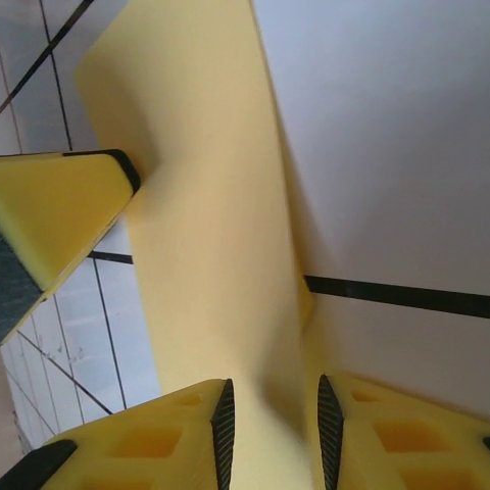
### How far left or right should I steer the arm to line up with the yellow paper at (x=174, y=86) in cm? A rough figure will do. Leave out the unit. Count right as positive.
-3

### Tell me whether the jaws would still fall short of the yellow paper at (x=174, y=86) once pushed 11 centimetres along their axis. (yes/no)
No.

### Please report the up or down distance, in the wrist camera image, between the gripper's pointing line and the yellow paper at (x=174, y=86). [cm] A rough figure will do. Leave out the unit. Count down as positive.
-6

